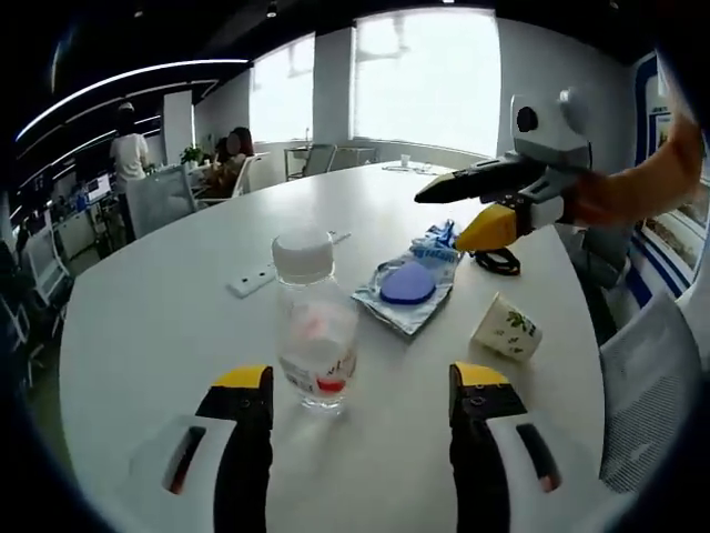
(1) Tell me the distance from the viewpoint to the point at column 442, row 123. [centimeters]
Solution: 207.1 cm or so.
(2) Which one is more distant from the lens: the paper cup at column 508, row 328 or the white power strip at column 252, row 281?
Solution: The white power strip lies farther out.
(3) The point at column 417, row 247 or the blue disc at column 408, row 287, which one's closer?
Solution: Should be the blue disc at column 408, row 287.
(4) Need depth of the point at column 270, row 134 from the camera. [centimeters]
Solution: It's 344.8 cm away.
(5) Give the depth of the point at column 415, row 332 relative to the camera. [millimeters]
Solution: 294 mm.
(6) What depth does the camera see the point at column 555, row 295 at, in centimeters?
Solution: The depth is 35.0 cm.
